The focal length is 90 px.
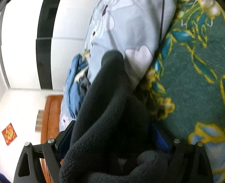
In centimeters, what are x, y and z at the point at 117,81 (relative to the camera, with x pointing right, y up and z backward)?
(0.5, 1.0, -10.0)

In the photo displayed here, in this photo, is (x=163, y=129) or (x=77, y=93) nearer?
(x=163, y=129)

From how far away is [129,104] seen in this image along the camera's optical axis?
0.096 m

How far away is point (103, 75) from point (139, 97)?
86 millimetres

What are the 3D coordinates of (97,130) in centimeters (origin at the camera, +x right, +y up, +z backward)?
(-1.2, -3.0, -6.6)

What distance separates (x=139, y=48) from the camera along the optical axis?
0.119m

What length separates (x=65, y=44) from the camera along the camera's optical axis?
112.6cm

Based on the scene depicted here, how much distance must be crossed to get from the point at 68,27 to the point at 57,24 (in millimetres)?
192

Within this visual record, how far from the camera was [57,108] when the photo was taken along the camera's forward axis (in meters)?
1.276

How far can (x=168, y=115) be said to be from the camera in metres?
0.098

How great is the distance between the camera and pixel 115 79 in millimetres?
100

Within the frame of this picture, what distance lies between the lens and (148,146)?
87mm

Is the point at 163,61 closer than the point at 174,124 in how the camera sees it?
No

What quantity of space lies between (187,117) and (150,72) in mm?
84

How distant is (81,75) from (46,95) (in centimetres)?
156.7

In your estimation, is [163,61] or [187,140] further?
[163,61]

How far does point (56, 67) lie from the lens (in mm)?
1332
